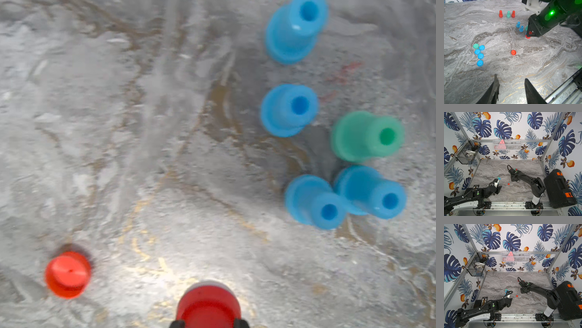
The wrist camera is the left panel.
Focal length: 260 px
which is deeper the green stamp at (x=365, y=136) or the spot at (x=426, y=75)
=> It would be the spot at (x=426, y=75).
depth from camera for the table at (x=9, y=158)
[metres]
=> It's roughly 0.156 metres from the lens.
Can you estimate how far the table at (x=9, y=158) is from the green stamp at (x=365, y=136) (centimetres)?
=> Just about 19.7 centimetres.
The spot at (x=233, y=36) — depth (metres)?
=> I'd estimate 0.154 metres.
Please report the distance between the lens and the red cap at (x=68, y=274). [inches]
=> Maybe 6.3 inches.
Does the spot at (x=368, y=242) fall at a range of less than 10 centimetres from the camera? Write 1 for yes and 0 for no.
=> 0
